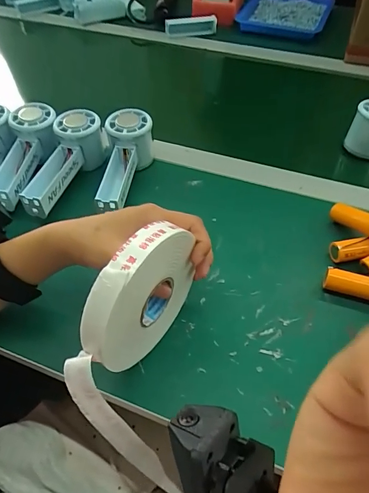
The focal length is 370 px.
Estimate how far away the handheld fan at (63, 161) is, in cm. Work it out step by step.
Edges: (92, 111), (41, 219)
Actual size ≈ 14.5 cm
Size in pixels = √((92 − 41)² + (219 − 111)²) = 119 px
Depth = focal length × actual size ÷ size in pixels = 370 × 14.5 ÷ 119 = 45.1 cm
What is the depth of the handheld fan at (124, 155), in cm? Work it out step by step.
Edges: (133, 108), (120, 208)
Actual size ≈ 12.3 cm
Size in pixels = √((133 − 120)² + (208 − 108)²) = 101 px
Depth = focal length × actual size ÷ size in pixels = 370 × 12.3 ÷ 101 = 45.1 cm
